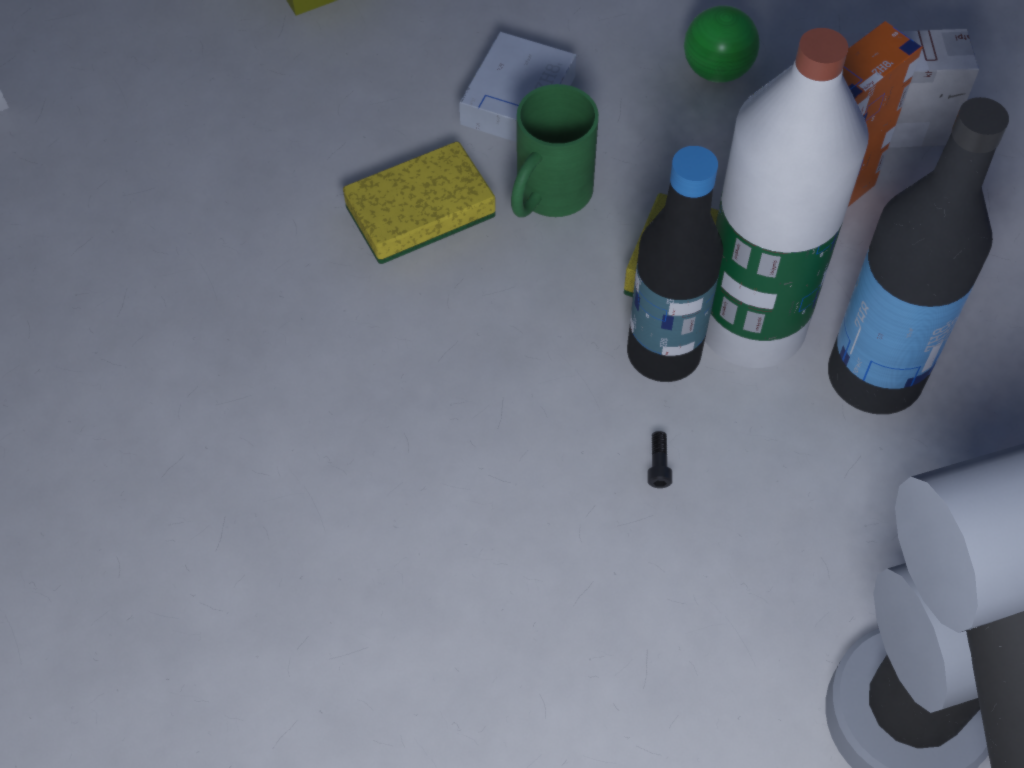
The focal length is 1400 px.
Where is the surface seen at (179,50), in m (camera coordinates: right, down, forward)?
(-0.307, -0.308, 1.289)

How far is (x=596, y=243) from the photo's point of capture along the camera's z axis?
3.850ft

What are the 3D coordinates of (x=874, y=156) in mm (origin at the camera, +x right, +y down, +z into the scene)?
(299, -187, 1151)

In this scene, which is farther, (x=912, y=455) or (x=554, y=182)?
(x=554, y=182)

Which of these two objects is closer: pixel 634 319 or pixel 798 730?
pixel 798 730

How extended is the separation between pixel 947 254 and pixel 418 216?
0.437m

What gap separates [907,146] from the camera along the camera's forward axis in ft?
4.014

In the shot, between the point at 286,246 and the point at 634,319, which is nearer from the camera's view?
the point at 634,319

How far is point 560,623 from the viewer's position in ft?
3.285

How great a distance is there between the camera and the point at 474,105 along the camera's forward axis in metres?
1.213

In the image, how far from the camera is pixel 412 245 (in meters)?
1.162

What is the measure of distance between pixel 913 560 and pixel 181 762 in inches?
20.04

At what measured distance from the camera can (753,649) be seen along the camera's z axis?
0.990 meters

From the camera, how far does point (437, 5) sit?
131.6 centimetres

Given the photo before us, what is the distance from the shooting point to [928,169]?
1.212 m

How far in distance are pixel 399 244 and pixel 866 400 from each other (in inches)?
15.54

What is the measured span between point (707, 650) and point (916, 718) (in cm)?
16.3

